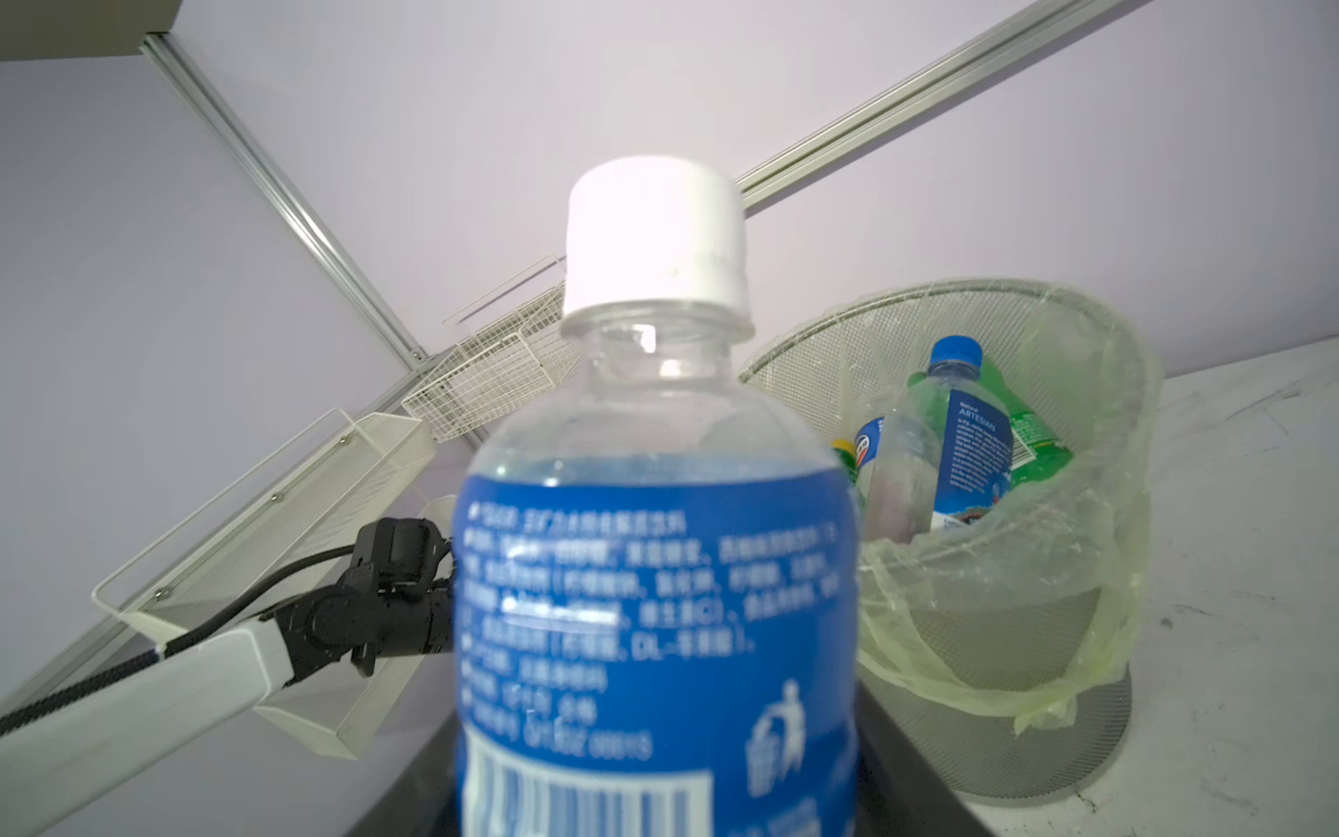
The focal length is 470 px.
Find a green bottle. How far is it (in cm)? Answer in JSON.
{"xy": [1039, 451], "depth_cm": 29.7}
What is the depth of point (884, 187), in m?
0.527
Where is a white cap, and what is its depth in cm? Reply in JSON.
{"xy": [639, 216], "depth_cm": 6.6}
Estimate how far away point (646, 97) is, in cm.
54.1
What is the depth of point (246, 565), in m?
0.582
